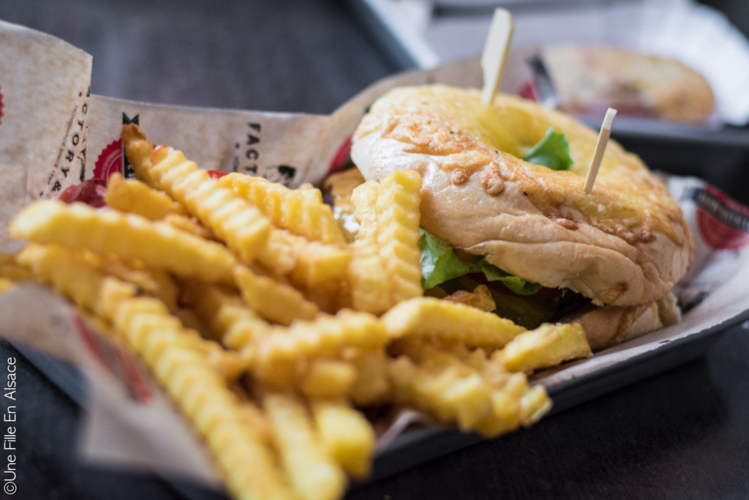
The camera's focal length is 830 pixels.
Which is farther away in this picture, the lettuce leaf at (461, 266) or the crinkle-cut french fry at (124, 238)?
My answer is the lettuce leaf.
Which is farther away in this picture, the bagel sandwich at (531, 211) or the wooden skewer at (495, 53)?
My answer is the wooden skewer.
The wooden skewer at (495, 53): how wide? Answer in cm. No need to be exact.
My estimate is 1 cm.
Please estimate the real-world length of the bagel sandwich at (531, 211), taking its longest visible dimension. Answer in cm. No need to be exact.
It's about 12 cm long.
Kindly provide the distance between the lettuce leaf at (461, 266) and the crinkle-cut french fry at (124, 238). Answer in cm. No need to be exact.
Best guess: 11 cm.
